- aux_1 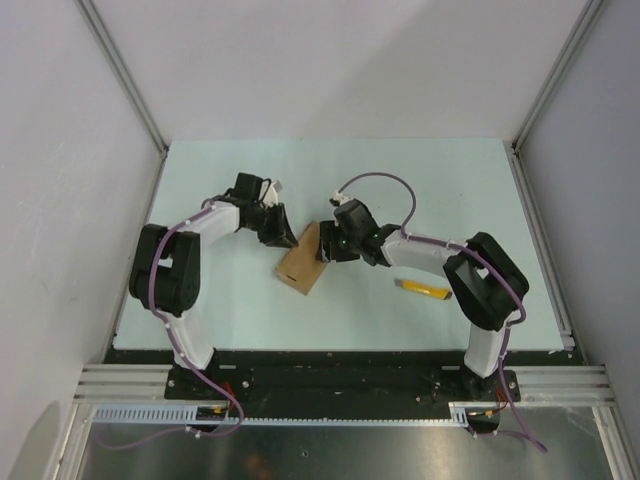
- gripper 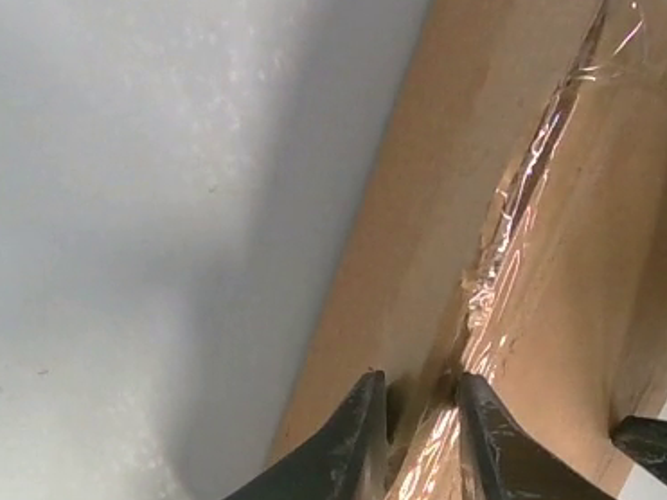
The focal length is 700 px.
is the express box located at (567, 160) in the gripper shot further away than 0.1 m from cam Yes
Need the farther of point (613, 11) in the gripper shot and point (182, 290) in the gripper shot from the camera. point (182, 290) in the gripper shot
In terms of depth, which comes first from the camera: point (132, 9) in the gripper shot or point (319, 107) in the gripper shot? point (132, 9) in the gripper shot
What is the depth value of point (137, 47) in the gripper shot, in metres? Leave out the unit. 0.146
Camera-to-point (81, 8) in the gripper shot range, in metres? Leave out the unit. 0.139
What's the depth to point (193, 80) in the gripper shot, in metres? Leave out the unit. 0.153
